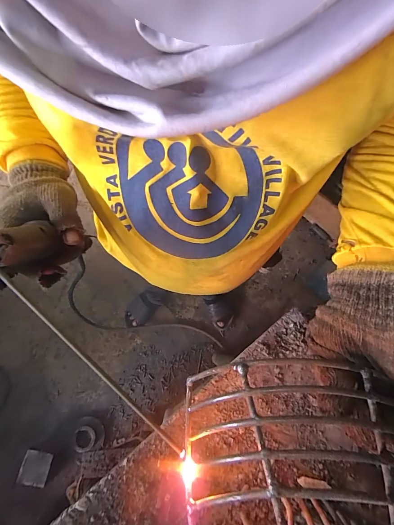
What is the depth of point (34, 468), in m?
0.934
